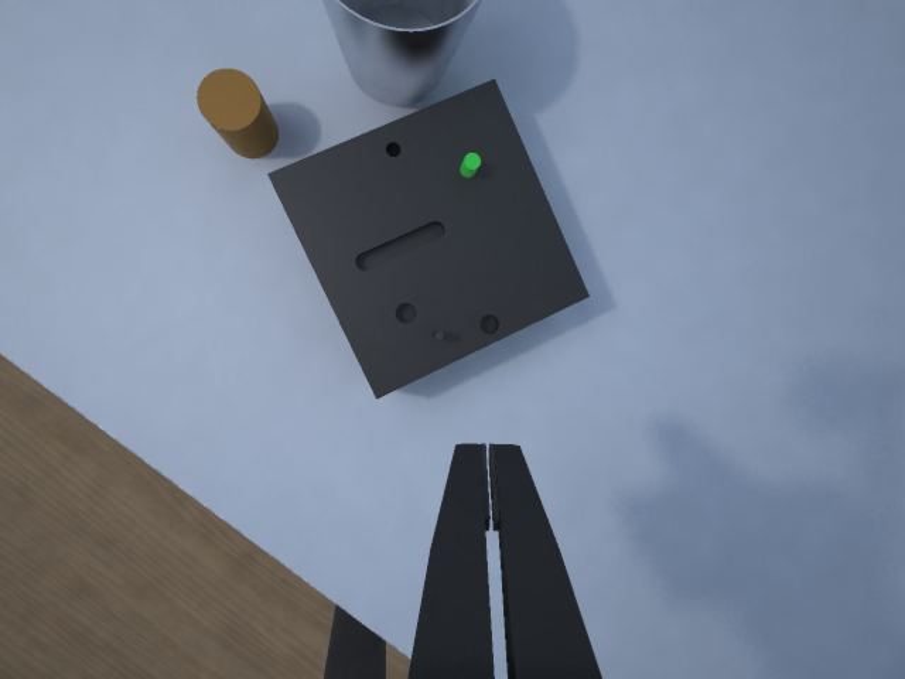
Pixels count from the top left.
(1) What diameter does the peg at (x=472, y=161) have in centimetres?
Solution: 0.9
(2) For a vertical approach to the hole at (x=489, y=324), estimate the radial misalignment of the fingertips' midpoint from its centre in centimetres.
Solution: 5.0
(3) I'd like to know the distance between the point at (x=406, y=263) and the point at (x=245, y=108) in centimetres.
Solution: 13.0
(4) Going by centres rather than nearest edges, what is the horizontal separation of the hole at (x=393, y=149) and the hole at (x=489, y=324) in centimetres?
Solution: 11.8
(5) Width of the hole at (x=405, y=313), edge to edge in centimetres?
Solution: 1.2
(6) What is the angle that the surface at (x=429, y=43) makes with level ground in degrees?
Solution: 85
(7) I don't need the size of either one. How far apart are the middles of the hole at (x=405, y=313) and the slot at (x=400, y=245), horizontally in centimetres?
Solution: 4.0
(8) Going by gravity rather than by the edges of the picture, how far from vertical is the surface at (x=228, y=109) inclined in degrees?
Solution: 90
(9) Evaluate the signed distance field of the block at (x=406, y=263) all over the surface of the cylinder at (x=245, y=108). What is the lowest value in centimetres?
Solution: 3.2
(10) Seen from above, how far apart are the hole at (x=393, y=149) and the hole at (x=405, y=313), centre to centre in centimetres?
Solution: 9.6
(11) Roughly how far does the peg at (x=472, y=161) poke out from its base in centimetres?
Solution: 1.6
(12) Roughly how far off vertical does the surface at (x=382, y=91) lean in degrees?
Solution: 7
